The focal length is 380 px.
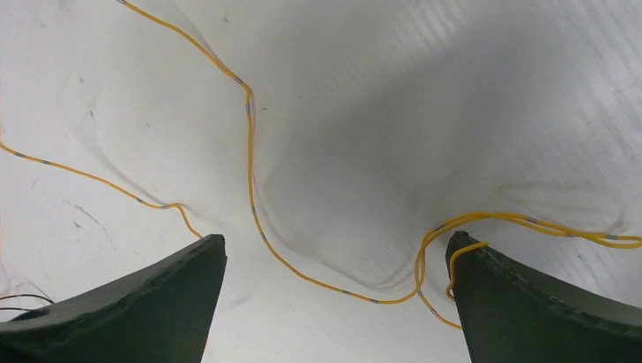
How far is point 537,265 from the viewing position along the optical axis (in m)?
0.15

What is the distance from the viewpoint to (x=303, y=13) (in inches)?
5.61

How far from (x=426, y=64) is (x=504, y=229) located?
71mm

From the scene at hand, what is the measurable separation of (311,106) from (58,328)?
4.51 inches

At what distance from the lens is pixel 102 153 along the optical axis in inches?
8.38

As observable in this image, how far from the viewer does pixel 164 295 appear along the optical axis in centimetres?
9.8

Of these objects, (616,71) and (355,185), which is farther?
(355,185)

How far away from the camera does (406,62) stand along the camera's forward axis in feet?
0.44

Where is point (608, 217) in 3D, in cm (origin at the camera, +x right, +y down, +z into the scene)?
(10.3, 1.3, 13.0)

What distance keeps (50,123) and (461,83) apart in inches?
8.61

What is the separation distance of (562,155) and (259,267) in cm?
14.9

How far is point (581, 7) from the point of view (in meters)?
0.11

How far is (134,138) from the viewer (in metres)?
0.20

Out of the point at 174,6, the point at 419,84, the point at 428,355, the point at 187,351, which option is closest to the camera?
the point at 187,351

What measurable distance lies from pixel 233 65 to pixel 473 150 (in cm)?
10.3

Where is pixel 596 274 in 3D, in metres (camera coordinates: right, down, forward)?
(0.105, 0.035, 0.139)

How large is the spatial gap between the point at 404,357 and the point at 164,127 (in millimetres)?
167

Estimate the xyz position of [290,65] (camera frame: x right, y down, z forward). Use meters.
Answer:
(-0.013, -0.046, 0.152)

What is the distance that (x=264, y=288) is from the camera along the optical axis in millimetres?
208

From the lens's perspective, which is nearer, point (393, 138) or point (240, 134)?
point (393, 138)

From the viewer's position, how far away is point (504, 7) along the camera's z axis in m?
0.12

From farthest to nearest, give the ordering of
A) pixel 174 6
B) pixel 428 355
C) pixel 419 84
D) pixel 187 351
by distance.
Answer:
1. pixel 428 355
2. pixel 174 6
3. pixel 419 84
4. pixel 187 351

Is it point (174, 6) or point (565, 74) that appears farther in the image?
point (174, 6)
